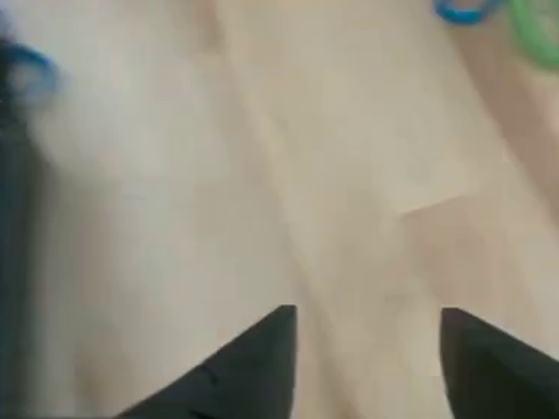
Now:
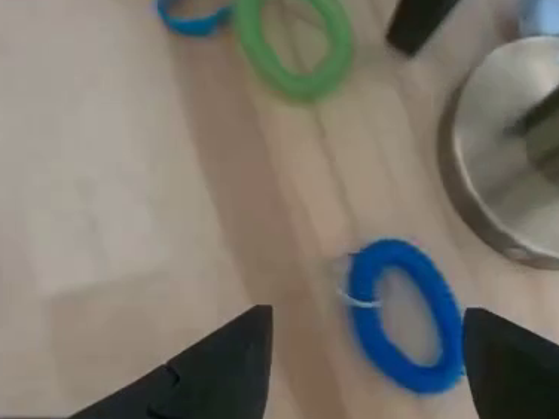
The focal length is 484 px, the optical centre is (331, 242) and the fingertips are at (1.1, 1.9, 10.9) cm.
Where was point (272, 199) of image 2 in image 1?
[547, 140]
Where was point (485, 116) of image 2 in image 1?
out of view
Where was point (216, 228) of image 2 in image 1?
[511, 161]
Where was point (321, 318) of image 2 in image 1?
out of view
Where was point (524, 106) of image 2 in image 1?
out of view
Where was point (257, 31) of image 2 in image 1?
[527, 16]
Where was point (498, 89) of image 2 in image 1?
out of view
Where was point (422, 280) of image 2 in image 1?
out of view
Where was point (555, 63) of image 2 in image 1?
out of view
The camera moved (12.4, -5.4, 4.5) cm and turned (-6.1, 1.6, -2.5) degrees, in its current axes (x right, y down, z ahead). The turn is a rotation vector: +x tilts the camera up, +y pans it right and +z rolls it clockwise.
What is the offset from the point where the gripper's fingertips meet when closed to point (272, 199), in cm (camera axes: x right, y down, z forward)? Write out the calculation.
Match in image 1: (547, 140)
Lens distortion: small
Without the rotation = (547, 140) rotated by (6.1, -1.6, 2.5) degrees = (542, 96)
Shift in x = 542 - 272 = 270 px
Pixels from centre = 542 - 331 = 211 px
Depth = (focal length * move right - pixels from centre * move ahead) / shift = (484 * 12.4 - 211 * 4.5) / 270 = (6001.6 - 949.5) / 270 = 5052.1 / 270 = 18.7 cm
Right of the camera = (x - centre x) * depth / focal length = (272 - 331) * 18.7 / 484 = -2.3 cm
Down from the camera = (y - centre y) * depth / focal length = (199 - 242) * 18.7 / 484 = -1.7 cm
Offset = (right, down, depth) - fingertips = (-2.3, -1.7, 18.7) - (1.1, 1.9, 10.9) = (-3.4, -3.6, 7.8) cm
Between the fingers? no
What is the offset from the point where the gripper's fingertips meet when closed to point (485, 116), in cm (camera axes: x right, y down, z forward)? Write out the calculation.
Match in image 1: out of view, so can't triangulate
Depth: about 18.9 cm
Right of the camera = (x - centre x) * depth / focal length = (485 - 331) * 18.9 / 484 = 6.0 cm
Down from the camera = (y - centre y) * depth / focal length = (116 - 242) * 18.9 / 484 = -4.9 cm
Offset = (right, down, depth) - fingertips = (6.0, -4.9, 18.9) - (1.1, 1.9, 10.9) = (4.9, -6.8, 8.0) cm
Between the fingers? no
